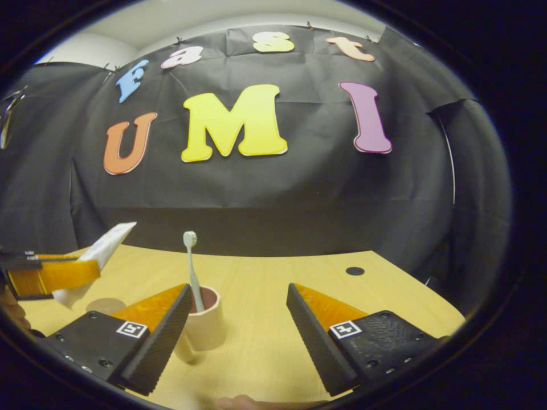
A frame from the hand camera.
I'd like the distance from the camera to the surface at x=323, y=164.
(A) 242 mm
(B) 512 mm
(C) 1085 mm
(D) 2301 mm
B
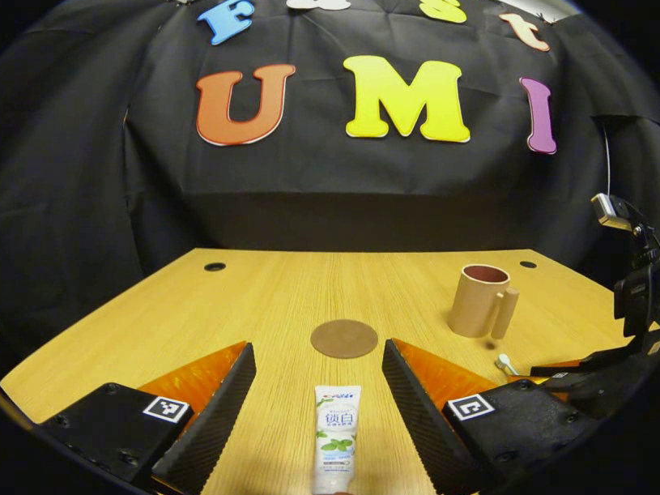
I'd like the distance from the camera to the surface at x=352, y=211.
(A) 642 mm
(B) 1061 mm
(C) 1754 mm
A
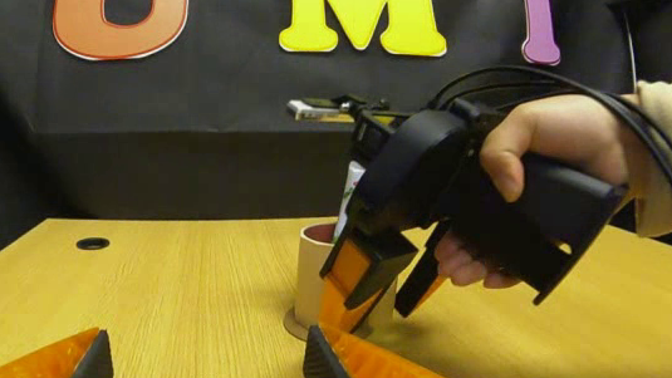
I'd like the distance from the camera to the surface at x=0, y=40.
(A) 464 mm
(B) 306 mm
A
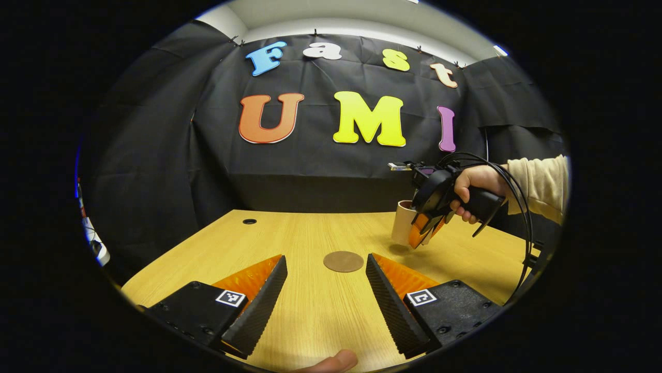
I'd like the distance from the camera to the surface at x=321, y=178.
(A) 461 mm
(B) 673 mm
B
